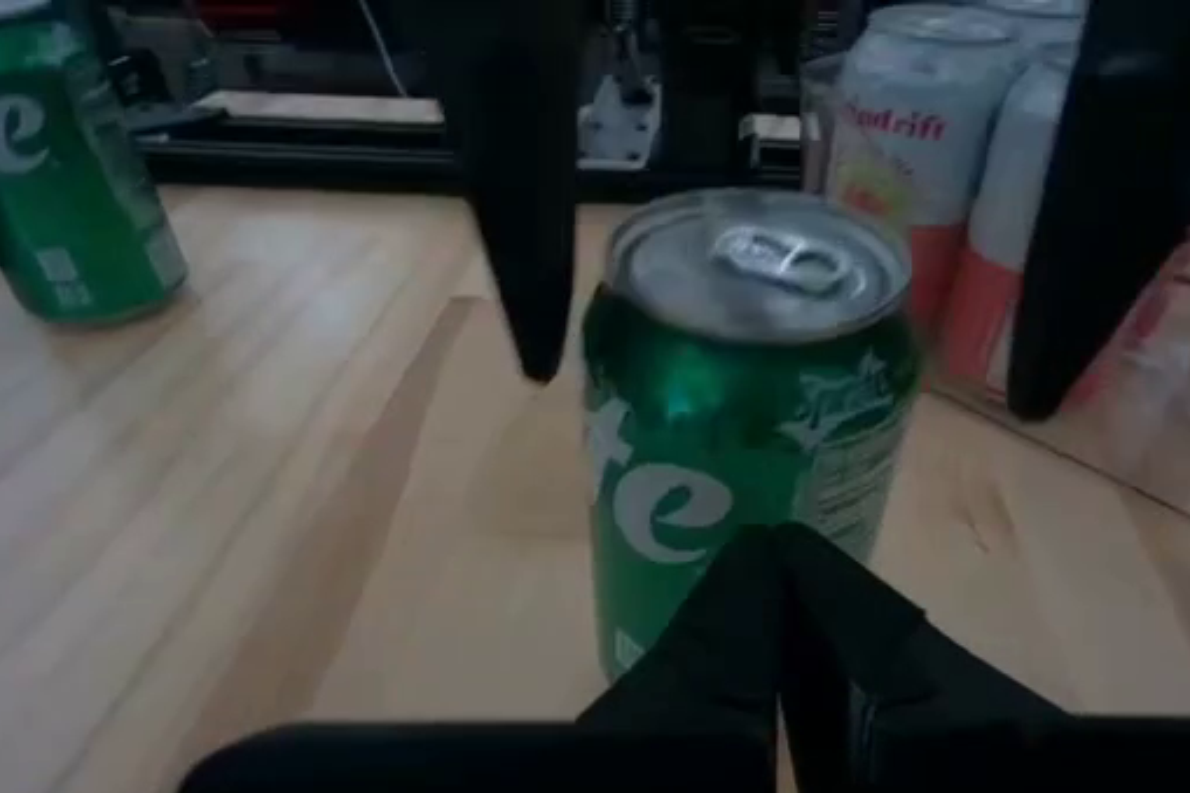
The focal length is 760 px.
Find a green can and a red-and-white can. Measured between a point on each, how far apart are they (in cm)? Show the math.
Green can: pixel (751, 359), depth: about 11.5 cm
Red-and-white can: pixel (933, 57), depth: about 25.8 cm
Offset in the image plane: about 13.8 cm
Depth offset = 25.8 - 11.5 = 14.3 cm
Straight-line distance = sqrt(offset in the image plane^2 + depth offset^2) = sqrt(13.8^2 + 14.3^2) = 19.9 cm
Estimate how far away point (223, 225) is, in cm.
41.5
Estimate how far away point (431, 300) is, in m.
0.36
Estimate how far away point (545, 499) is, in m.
0.26
